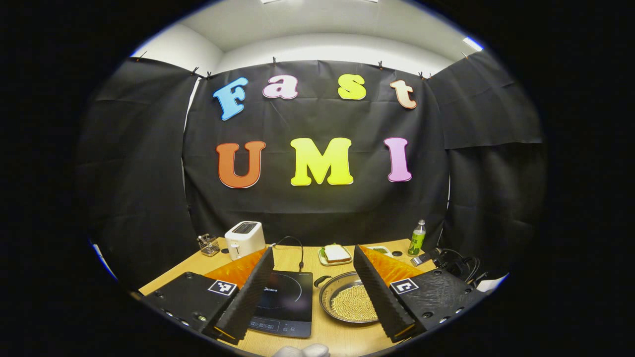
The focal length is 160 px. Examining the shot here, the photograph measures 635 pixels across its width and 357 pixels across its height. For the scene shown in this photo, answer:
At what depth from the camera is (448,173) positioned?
29.13 inches

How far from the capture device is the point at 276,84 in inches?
31.98

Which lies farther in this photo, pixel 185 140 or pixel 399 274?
pixel 185 140

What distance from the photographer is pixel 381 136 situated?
0.832m

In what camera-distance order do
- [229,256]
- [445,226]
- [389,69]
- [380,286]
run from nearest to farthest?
1. [380,286]
2. [229,256]
3. [445,226]
4. [389,69]

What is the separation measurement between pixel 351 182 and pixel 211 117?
98.4cm

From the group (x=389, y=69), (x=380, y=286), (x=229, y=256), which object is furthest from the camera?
(x=389, y=69)

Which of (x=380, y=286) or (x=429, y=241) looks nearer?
(x=380, y=286)

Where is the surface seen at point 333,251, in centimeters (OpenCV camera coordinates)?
(7.9, 35.6, 63.5)

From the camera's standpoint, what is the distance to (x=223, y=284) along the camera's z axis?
2.43 inches

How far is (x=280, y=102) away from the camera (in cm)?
81.5

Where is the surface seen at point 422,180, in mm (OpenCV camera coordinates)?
(643, 3, 801)

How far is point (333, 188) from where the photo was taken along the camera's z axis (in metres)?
0.822

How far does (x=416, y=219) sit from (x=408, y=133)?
0.598 meters

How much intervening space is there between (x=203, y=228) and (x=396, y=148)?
1323 mm

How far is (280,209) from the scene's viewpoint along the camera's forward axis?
2.675 ft

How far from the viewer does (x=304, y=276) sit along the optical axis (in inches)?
17.80

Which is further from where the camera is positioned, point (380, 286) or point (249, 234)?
point (249, 234)

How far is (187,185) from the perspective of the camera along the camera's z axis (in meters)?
0.752

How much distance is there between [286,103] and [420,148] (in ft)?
2.853

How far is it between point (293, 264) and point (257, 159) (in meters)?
0.618

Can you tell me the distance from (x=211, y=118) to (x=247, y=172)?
1.648ft

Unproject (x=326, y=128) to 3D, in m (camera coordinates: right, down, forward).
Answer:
(0.060, -0.327, 0.831)
